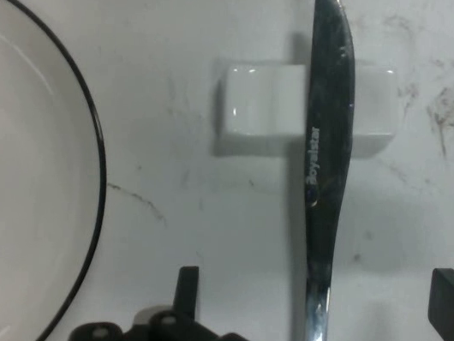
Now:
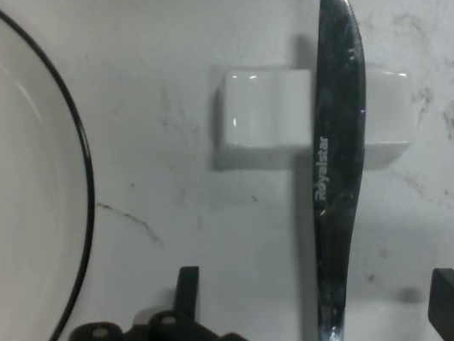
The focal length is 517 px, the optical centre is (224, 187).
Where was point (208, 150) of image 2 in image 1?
[210, 137]
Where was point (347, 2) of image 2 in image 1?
[340, 4]
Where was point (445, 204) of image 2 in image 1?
[426, 191]
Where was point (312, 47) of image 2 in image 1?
[307, 44]
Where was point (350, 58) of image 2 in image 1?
[341, 56]
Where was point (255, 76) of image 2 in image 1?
[254, 70]
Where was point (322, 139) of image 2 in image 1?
[314, 129]
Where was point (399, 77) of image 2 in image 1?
[387, 74]
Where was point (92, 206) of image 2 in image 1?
[103, 184]
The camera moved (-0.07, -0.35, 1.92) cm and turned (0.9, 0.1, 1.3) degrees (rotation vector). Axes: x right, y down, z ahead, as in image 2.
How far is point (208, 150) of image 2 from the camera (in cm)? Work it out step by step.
Same point in image 1: (210, 137)
Lens distortion: small
Without the rotation = (210, 137) rotated by (-0.9, -0.1, -1.3) degrees = (208, 146)
Parallax in y = 146 - 150 = -4 px, too small to triangulate
Depth by eye ≈ 21.7 cm
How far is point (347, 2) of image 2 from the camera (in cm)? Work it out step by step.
Same point in image 1: (340, 4)
Lens distortion: small
Without the rotation = (340, 4) rotated by (-0.9, -0.1, -1.3) degrees = (334, 11)
Parallax in x = 334 - 347 = -13 px
Pixels from centre = 334 - 224 = 110 px
Depth = (focal length · move right - pixels from centre · move ahead) / parallax = (517 · (-0.07) - 110 · 1.92) / (-13) = (-36.19 - 211.2) / (-13) = -247.39 / (-13) = 19.0 cm
